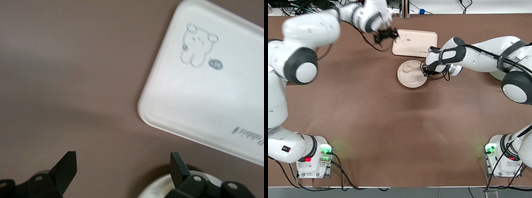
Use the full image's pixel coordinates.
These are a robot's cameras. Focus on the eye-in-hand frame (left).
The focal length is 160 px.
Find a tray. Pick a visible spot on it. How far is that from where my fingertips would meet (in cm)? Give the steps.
Where the fingertips would meet: pixel (123, 161), depth ~ 16.4 cm
Tray: pixel (206, 99), depth ~ 28.4 cm
Ahead = object depth - fingertip depth = 28.4 - 16.4 = 12.0 cm
Right of the fingertips ~ 14.0 cm
Down from the fingertips ~ -6.4 cm
Total distance = sqrt(ahead**2 + right**2 + down**2) = sqrt(12.0**2 + 14.0**2 + (-6.4)**2) = 19.5 cm
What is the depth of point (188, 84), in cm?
27.5
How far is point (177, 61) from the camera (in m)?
0.27
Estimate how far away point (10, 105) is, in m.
0.26
